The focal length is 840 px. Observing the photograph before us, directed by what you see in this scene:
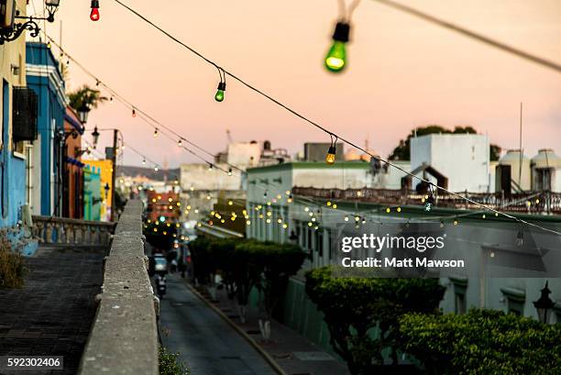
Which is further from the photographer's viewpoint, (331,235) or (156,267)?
(156,267)

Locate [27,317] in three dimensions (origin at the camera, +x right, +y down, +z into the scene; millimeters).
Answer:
(-3490, 1799, 11656)

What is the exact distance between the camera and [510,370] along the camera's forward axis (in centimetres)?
1789

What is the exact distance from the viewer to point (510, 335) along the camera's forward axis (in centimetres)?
1914

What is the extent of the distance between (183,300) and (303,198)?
1874 centimetres

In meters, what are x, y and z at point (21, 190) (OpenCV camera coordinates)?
(-7.46, 0.08, 24.28)

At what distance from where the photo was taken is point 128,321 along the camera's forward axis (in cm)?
679

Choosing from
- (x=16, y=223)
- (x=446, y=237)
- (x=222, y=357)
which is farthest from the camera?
(x=222, y=357)

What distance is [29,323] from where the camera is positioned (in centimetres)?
1126

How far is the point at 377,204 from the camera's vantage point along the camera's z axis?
1458 inches

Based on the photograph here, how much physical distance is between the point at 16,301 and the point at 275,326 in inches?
1476

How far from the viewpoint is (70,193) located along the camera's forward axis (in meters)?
42.6

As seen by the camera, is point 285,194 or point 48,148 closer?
point 48,148

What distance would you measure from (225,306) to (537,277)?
123ft

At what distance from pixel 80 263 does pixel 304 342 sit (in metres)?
26.7

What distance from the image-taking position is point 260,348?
134 feet

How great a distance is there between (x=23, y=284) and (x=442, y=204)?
21309 mm

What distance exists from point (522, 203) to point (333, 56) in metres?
21.9

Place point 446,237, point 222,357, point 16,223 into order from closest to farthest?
point 16,223
point 446,237
point 222,357

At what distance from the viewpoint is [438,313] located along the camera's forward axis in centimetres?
2481

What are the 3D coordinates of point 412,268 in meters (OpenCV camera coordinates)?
(4.67, 2.87, 29.97)

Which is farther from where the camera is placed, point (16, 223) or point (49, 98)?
point (49, 98)

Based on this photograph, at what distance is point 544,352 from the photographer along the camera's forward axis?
18250mm
